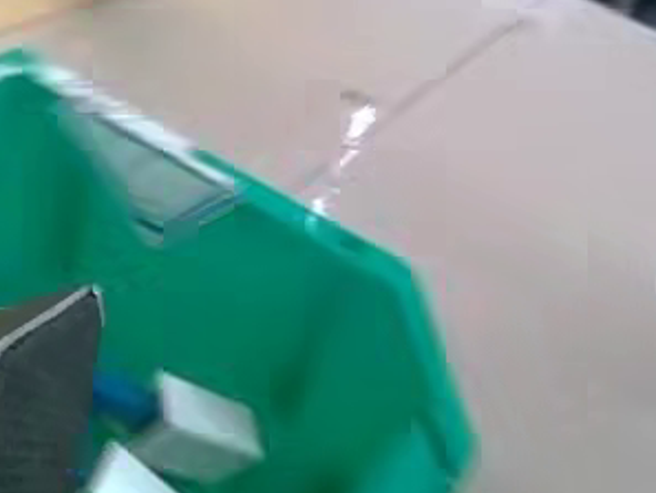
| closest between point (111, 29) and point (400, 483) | Point (400, 483) |
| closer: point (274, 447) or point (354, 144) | Point (274, 447) |
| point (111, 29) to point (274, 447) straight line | 27 cm |
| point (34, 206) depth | 26 cm |
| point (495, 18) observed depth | 59 cm |
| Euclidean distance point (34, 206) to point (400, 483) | 14 cm |
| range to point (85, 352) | 9 cm |
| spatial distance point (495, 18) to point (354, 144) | 22 cm |
